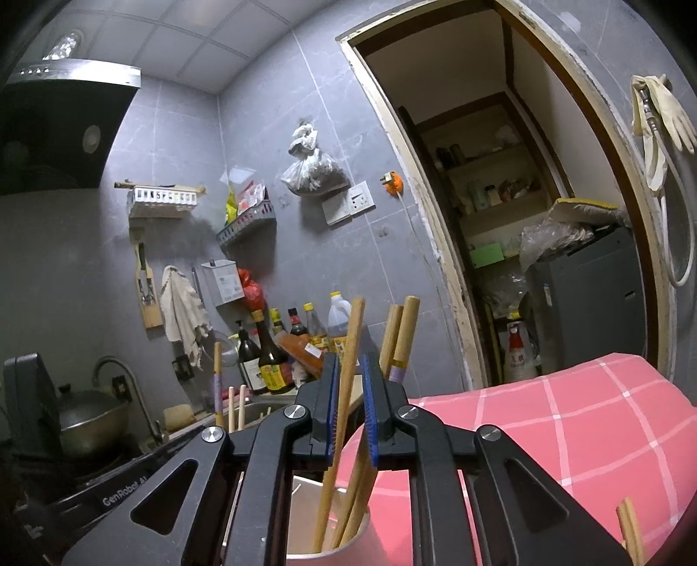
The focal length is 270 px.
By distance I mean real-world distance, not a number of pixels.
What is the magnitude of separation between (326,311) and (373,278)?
207mm

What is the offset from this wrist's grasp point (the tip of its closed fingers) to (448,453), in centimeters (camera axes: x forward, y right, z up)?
(-7.2, 2.6, -0.6)

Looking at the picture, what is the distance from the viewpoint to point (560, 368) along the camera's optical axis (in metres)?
0.90

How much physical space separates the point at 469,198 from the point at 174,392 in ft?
6.83

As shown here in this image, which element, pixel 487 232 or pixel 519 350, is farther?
pixel 487 232

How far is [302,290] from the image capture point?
0.95 meters

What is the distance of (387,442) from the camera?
2.71 inches

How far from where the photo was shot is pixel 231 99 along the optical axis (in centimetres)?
106.6

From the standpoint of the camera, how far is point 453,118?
5.466 feet

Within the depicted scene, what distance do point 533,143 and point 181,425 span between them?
2.44m

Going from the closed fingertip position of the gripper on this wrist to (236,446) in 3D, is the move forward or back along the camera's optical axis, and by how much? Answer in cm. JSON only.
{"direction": "back", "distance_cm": 6.5}

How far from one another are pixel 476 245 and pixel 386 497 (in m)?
1.91

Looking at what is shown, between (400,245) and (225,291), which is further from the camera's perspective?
(225,291)

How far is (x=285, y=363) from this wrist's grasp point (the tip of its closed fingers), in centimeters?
72.6

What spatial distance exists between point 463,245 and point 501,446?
154.3cm

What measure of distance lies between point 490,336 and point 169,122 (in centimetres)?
202.3

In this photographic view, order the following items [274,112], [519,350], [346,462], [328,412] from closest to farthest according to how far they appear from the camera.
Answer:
[328,412] → [346,462] → [274,112] → [519,350]

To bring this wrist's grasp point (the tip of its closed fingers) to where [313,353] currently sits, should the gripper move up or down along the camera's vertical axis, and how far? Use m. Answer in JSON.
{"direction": "down", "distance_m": 0.148}

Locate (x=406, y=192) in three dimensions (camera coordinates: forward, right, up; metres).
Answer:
(0.727, 0.174, 0.286)

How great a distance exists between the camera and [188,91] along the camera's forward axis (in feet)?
3.15

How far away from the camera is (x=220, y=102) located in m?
1.12

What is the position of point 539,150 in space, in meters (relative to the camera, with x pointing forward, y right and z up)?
(1.330, 1.375, 0.997)

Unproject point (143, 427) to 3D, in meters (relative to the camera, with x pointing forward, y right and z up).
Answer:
(0.503, -0.553, -0.373)

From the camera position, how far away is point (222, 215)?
104.5cm

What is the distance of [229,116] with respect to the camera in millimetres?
1078

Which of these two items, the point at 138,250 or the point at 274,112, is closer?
the point at 138,250

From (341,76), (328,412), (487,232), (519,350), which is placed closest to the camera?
(328,412)
